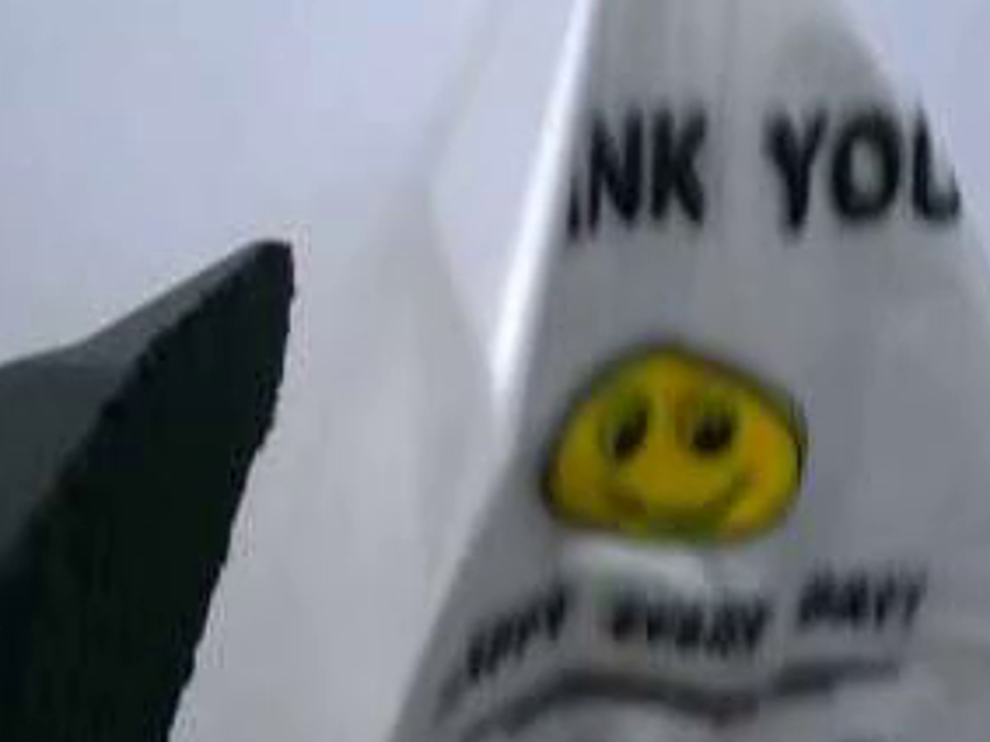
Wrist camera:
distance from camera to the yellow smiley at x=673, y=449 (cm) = 45.4
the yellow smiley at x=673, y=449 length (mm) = 95
